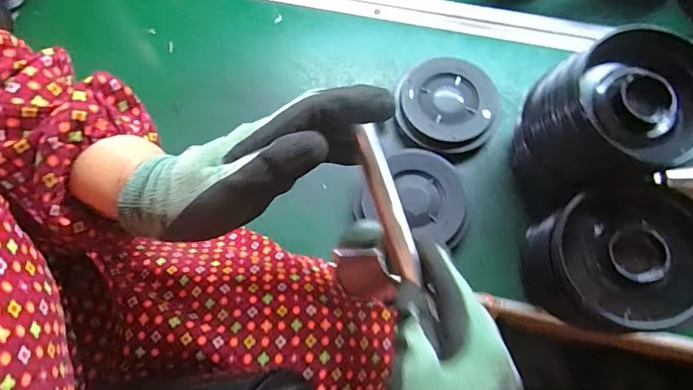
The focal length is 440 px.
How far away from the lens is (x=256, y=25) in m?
0.571

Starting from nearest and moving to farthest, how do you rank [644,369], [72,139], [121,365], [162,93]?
[72,139] → [121,365] → [162,93] → [644,369]

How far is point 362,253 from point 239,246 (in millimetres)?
137

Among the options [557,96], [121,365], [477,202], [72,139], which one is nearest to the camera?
[72,139]

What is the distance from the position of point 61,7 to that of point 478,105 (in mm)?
559

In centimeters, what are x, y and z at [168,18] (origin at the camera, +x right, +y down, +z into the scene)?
(-23.6, -23.4, 57.7)

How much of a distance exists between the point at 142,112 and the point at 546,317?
1.366 ft

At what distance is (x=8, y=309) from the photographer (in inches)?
8.22

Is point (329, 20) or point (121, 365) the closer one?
point (121, 365)

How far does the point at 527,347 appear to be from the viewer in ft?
2.333

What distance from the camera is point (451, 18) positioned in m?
0.562

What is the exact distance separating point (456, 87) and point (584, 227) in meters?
0.210

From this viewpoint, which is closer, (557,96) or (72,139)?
(72,139)

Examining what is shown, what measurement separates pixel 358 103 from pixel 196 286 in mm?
196

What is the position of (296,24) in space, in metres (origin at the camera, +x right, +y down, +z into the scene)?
(-0.065, -0.224, 0.571)

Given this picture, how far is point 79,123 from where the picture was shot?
26.2cm

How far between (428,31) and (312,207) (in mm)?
274

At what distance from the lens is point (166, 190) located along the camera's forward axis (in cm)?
25.3

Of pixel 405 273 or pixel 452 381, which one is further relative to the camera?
pixel 405 273

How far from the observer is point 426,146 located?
490 mm

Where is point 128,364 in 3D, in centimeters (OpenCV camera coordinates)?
(-15.6, 12.1, 31.1)

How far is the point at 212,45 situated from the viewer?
1.866 ft

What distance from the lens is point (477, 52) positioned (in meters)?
0.549
